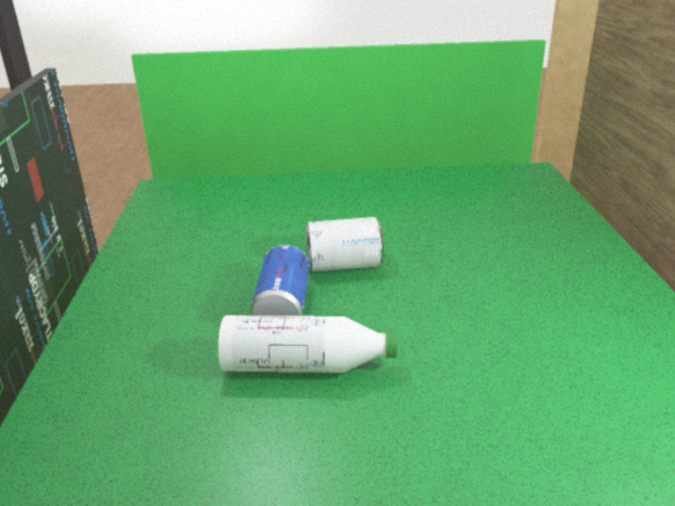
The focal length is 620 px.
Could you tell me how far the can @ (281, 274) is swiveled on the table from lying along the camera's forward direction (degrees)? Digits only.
3

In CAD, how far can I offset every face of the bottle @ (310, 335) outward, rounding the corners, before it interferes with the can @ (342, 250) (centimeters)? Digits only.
15.3

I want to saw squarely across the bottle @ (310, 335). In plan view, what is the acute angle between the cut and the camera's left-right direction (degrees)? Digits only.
86

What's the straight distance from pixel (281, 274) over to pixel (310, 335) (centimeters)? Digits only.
12.8

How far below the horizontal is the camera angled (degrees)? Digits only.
30

